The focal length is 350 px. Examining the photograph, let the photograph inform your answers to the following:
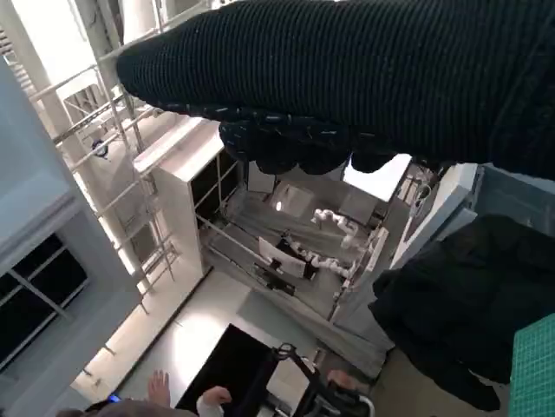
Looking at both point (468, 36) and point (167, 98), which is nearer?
point (468, 36)

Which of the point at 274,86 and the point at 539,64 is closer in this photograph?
the point at 539,64

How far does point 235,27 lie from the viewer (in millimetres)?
76

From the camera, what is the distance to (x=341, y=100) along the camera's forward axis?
0.233ft

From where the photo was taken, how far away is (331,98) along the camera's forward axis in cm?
7.2

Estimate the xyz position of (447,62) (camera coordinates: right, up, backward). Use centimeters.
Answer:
(3.0, 2.5, -6.1)

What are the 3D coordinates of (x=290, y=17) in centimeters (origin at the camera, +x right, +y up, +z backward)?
(0.3, 3.9, -7.1)

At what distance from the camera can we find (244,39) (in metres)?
0.075

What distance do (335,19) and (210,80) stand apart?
0.100 feet

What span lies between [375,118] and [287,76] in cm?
2.0

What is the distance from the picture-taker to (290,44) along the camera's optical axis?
0.071 m

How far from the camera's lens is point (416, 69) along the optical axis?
0.209 feet

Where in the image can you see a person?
(217,401)

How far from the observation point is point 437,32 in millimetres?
61

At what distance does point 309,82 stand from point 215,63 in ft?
0.074

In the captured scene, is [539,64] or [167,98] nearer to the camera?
[539,64]

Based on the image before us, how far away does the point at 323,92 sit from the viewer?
0.235ft
